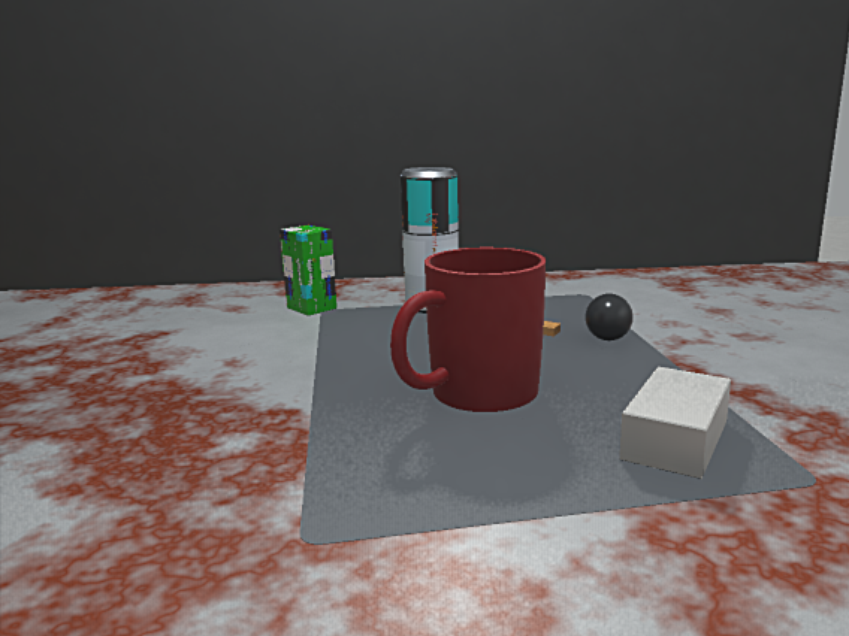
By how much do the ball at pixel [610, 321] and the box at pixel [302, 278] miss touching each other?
around 0.25 m

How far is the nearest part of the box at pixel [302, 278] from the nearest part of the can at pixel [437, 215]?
around 0.07 m

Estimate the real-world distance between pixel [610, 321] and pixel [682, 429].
around 0.20 m

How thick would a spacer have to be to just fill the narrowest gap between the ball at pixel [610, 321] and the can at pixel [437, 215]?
around 0.14 m

